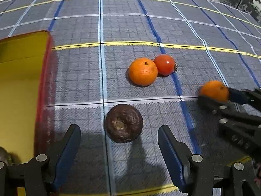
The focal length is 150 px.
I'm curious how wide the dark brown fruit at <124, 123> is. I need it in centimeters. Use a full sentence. Width-wise, the dark brown fruit at <124, 123> comes in at 4.0 centimeters.
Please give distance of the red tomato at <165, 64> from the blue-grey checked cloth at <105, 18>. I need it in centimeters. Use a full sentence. The estimated distance from the blue-grey checked cloth at <105, 18> to the red tomato at <165, 64> is 17.8 centimeters.
